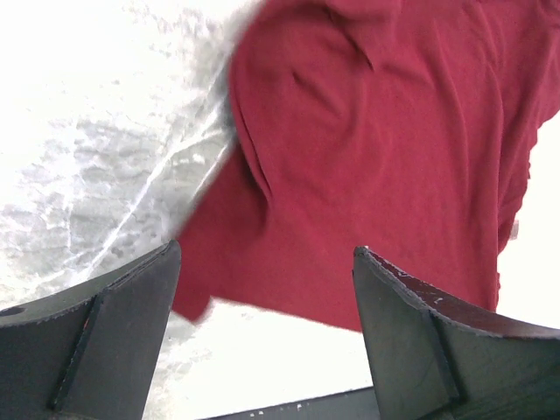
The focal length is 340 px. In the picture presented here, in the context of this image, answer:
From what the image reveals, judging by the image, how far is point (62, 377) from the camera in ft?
0.232

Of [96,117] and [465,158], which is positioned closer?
[96,117]

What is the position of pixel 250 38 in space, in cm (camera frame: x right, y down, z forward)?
(-1.8, -11.4, 22.4)

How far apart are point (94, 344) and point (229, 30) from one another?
19.9 cm

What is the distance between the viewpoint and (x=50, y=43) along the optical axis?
0.168 meters

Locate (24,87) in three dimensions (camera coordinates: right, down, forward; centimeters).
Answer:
(-12.5, -6.1, 16.7)

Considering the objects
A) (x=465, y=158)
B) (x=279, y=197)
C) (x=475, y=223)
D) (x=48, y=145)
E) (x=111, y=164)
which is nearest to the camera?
(x=48, y=145)

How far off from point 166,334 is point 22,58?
19.2 centimetres

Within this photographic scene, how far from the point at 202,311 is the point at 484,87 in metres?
0.385

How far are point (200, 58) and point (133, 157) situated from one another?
7.4 centimetres

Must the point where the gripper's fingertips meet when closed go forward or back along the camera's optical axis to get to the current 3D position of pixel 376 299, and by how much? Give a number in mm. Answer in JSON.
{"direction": "back", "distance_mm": 36}

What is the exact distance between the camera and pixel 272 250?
28.7 cm

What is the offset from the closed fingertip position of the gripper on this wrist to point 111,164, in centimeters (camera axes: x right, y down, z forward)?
(-9.2, -4.5, 5.0)

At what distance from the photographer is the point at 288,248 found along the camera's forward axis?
29.7 cm

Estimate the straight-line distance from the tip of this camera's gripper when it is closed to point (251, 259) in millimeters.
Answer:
131

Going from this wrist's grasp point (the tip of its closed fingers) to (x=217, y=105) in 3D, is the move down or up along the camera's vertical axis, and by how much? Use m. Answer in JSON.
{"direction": "up", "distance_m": 0.088}

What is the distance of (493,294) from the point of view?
1.649ft

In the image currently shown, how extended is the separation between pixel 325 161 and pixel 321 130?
27 millimetres

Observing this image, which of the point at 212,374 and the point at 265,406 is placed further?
the point at 265,406

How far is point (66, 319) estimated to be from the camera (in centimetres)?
7.2

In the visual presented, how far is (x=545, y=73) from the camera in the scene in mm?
419

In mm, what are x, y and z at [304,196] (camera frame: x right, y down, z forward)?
(22, -13, 290)

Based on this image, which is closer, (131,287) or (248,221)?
(131,287)

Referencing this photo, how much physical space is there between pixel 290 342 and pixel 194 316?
0.115m

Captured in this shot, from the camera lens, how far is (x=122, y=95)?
19.2 cm

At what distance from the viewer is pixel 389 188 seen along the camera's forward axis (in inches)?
13.73

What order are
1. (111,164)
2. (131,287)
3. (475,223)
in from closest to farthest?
(131,287) → (111,164) → (475,223)
